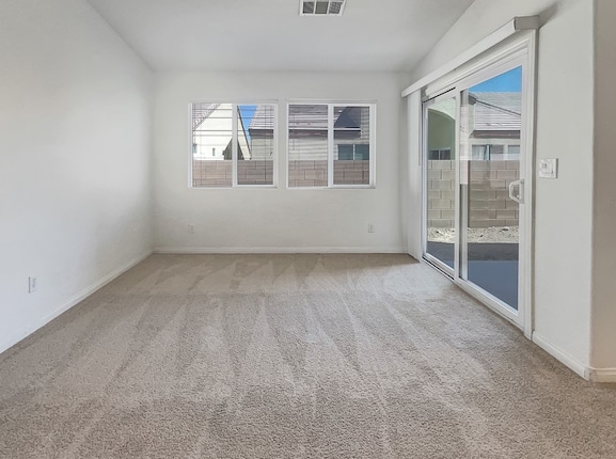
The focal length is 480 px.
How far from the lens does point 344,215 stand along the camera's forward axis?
6767mm

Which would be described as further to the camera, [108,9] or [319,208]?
[319,208]

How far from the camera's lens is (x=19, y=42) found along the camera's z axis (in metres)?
3.10

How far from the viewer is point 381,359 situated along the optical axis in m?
2.82

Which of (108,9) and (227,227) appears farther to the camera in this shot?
(227,227)

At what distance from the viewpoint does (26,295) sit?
10.5ft

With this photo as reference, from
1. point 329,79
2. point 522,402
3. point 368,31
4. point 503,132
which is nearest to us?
point 522,402

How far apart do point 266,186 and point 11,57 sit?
13.1ft

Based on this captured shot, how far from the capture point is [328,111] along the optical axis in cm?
675

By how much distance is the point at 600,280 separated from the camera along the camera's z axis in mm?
2519

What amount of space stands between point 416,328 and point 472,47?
236 cm

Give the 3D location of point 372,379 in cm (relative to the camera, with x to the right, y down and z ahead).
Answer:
(34, 80, 253)

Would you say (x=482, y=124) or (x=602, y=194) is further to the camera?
(x=482, y=124)

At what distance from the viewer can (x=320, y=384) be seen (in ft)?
8.08

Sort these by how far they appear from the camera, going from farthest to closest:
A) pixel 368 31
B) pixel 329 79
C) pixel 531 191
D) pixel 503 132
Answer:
pixel 329 79 > pixel 368 31 > pixel 503 132 > pixel 531 191

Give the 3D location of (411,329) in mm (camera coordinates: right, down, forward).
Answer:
(739, 714, 3393)

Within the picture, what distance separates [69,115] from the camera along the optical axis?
3881 millimetres

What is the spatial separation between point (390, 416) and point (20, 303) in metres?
2.52

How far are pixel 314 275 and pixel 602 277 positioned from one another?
310 centimetres

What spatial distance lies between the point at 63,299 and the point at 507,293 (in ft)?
11.7

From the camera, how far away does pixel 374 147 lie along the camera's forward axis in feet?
22.3

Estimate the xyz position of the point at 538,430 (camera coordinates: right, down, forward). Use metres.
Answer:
(0.97, 0.85, 2.00)

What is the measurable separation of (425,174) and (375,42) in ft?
5.68
